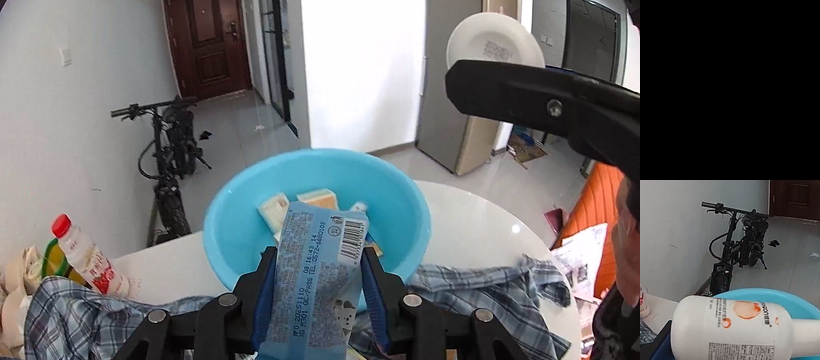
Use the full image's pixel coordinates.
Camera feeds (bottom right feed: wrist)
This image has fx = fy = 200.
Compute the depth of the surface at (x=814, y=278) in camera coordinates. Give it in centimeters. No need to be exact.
200 cm
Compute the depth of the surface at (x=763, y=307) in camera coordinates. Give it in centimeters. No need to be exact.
10 cm
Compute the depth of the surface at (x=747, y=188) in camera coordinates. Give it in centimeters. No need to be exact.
263 cm
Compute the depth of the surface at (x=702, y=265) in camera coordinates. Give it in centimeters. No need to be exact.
184 cm
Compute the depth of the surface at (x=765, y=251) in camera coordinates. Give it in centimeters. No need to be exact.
264 cm
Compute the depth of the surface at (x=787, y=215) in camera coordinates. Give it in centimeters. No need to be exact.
394 cm
